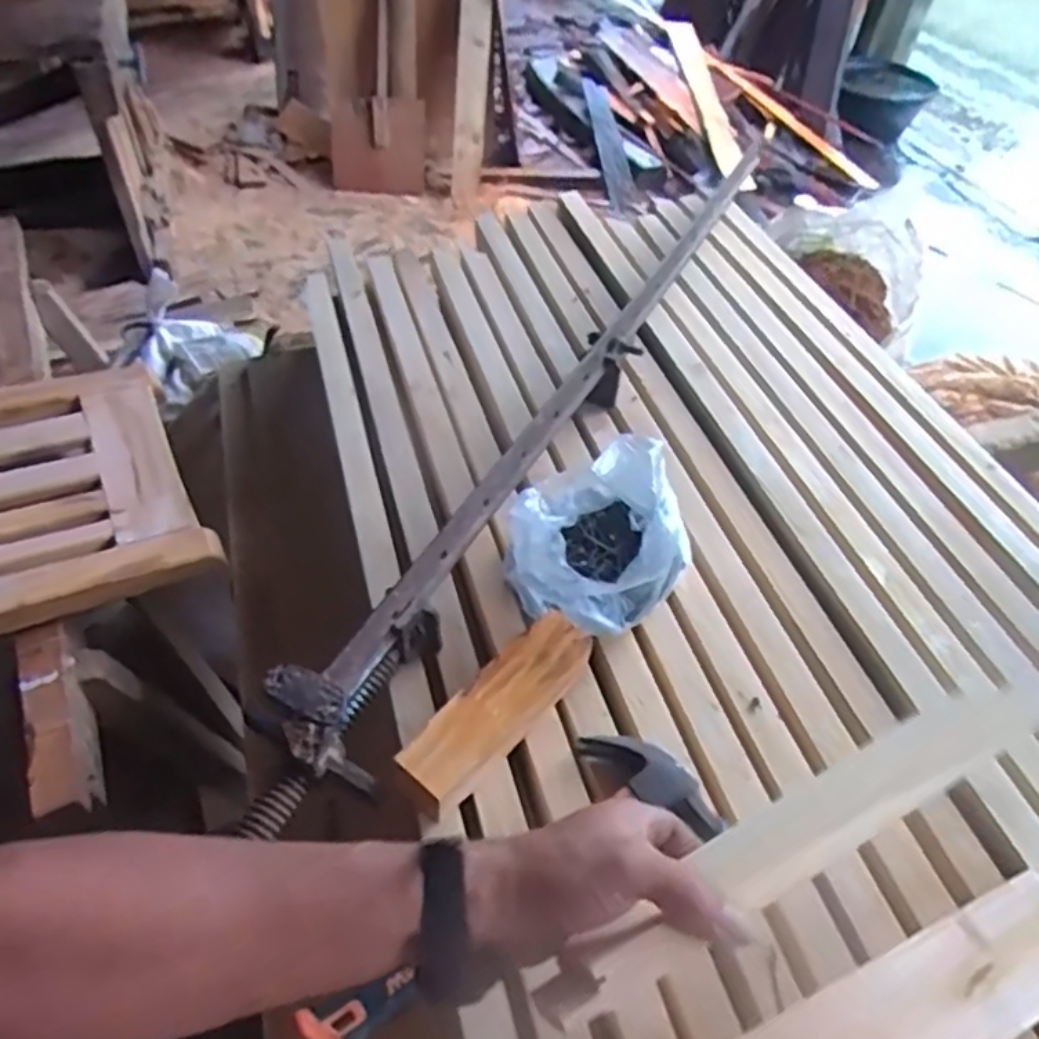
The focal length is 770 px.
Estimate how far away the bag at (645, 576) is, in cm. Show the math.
Edge pixels: (619, 435), (619, 635)
Real size ≈ 18.0 cm
Size in pixels = 635 - 435 = 200 px
Distance from the camera = focal length · real size / size in pixels = 770 · 18.0 / 200 = 69.3 cm
